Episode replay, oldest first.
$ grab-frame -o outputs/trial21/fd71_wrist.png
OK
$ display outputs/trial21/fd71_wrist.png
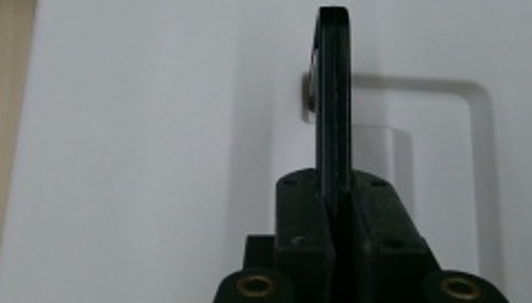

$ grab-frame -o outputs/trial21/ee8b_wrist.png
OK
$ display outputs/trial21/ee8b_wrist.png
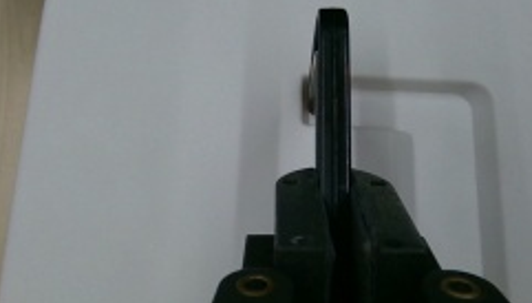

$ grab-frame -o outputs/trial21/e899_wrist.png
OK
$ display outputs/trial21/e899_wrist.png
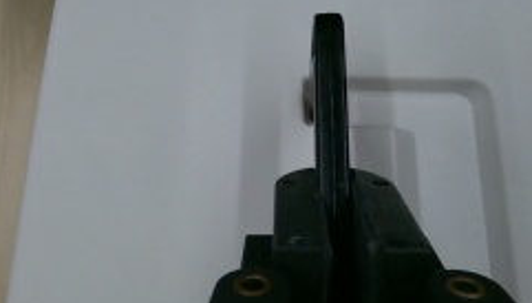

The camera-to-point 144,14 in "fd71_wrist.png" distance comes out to 6.0 inches.
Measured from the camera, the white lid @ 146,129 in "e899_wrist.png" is 5.8 inches away.
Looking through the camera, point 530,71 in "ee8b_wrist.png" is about 6.4 inches away.
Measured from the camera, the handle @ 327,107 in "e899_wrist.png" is 4.0 inches away.
